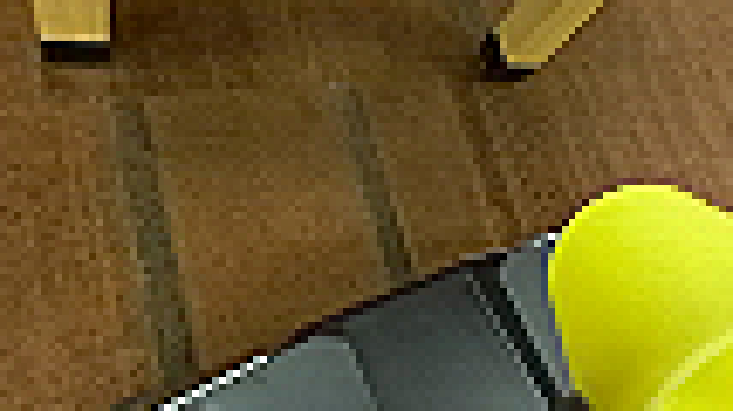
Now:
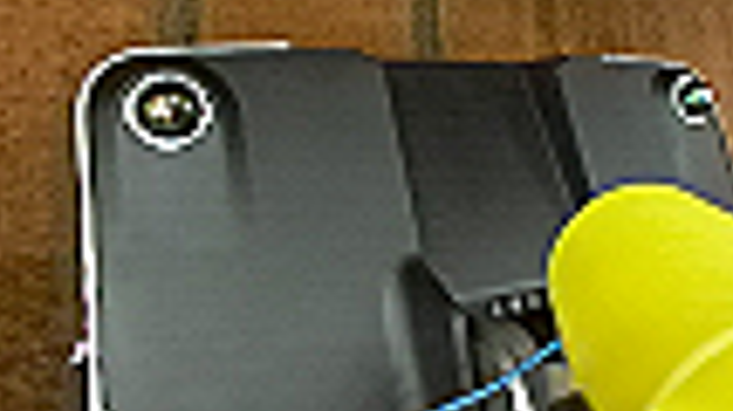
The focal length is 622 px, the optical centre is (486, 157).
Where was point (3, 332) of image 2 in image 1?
out of view
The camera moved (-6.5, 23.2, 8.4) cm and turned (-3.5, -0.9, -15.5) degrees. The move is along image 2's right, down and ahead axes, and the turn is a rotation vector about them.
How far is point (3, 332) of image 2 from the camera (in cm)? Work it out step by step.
Same point in image 1: out of view, so can't triangulate
Estimated depth: about 57.6 cm
